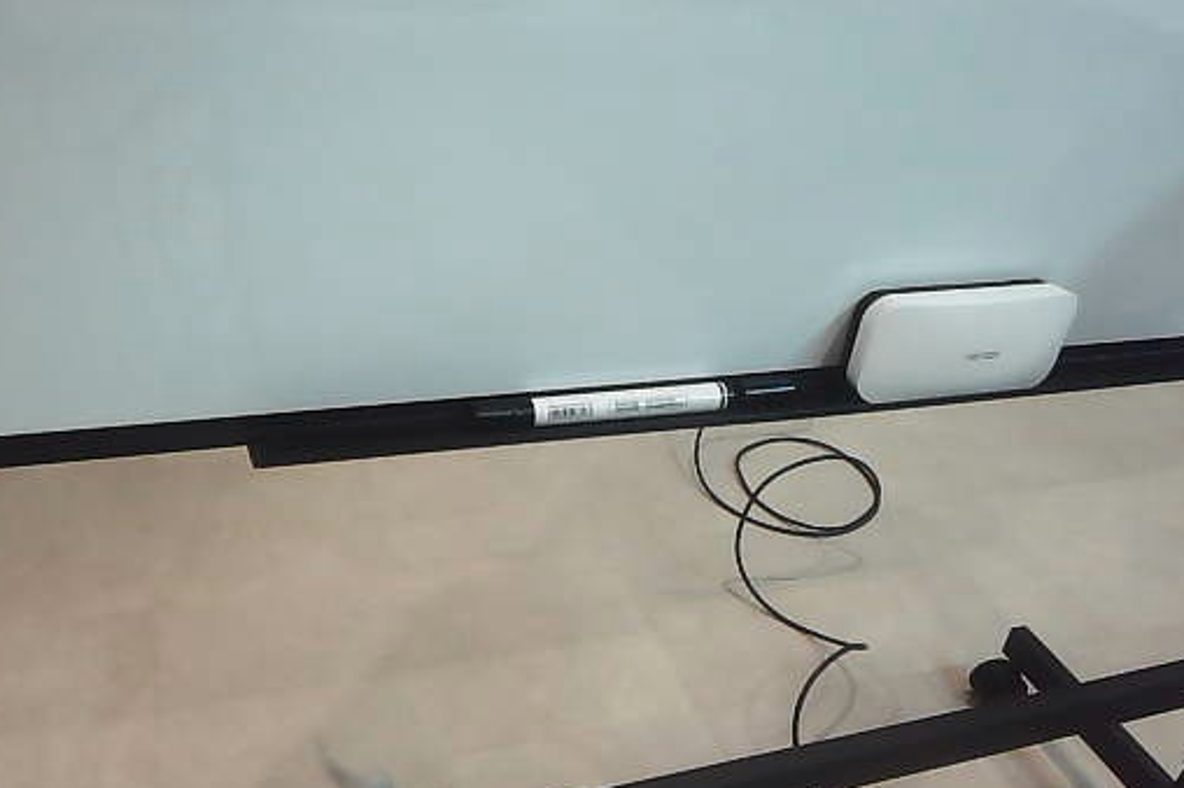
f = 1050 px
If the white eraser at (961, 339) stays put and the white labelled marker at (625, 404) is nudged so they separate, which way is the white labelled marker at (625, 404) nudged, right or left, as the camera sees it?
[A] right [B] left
[B]
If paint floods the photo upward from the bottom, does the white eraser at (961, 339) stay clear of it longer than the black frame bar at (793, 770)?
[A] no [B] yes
[B]
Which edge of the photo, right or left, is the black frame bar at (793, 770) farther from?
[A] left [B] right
[A]
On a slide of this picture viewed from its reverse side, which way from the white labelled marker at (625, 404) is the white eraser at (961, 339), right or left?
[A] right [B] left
[B]
